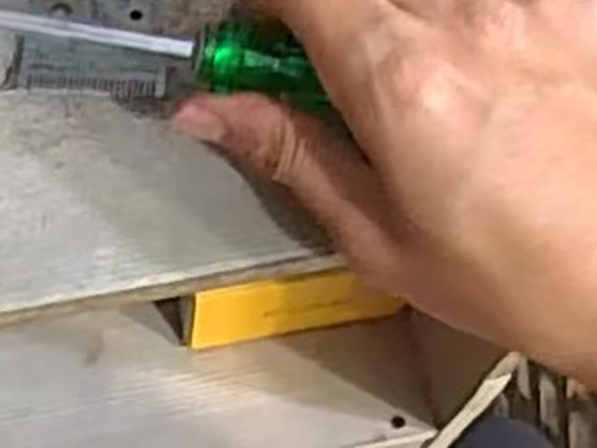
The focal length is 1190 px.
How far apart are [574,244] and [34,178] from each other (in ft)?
0.52

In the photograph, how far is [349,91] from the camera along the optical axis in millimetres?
297

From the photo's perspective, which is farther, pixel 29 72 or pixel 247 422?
pixel 247 422

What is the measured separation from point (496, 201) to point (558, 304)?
1.18 inches

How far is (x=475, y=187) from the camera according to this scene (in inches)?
11.68

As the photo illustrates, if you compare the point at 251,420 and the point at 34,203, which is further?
the point at 251,420

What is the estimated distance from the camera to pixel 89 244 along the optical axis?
34.9 centimetres

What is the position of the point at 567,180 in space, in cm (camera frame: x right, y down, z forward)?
(6.5, -1.1, 30.0)

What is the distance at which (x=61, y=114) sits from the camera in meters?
0.36

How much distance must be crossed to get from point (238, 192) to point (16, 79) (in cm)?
8.0

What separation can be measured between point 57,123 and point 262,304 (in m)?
0.24

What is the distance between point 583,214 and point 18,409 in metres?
0.38

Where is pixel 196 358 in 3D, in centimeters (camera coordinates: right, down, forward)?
(-5.4, 7.0, 62.1)

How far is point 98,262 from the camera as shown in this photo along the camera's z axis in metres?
0.35

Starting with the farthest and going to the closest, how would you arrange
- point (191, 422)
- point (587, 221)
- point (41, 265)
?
point (191, 422) → point (41, 265) → point (587, 221)

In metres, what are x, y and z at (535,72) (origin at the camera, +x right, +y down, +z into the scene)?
(0.059, -0.038, 0.306)

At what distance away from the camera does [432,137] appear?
0.964 ft

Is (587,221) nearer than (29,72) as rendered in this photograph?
Yes

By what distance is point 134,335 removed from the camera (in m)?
0.63

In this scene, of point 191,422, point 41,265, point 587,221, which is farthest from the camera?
point 191,422

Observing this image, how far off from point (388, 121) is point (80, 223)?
0.350 feet

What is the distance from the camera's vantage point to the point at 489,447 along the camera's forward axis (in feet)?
2.52

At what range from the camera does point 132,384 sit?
1.991 feet
